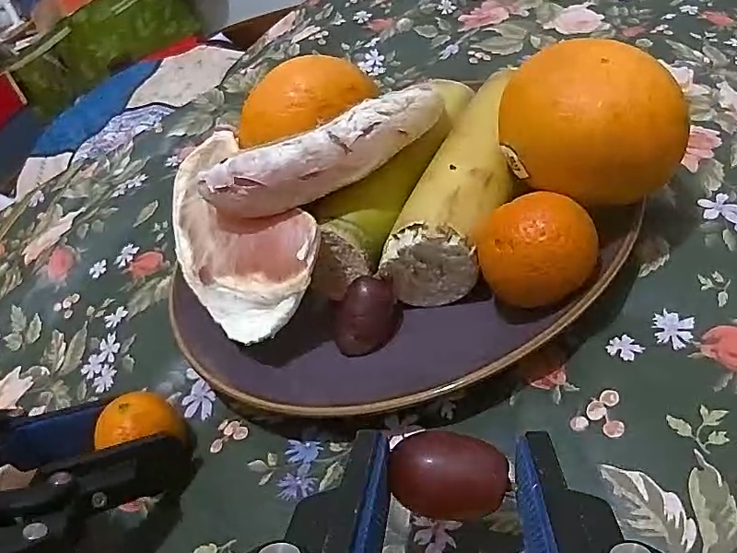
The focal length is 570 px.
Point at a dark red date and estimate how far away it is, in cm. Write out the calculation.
Pixel: (440, 473)
Edge pixels: (448, 431), (448, 519)
Size in the image = 519 - 431 = 88 px
Physical size: about 1.9 cm
Depth = focal length * physical size / size in the image = 570 * 1.9 / 88 = 12.3 cm
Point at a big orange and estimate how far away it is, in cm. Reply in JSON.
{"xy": [593, 119], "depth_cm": 15.7}
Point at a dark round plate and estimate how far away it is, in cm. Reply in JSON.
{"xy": [450, 347], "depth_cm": 18.0}
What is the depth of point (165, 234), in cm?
27.0
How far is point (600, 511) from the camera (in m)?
0.093
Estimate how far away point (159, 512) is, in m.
0.166
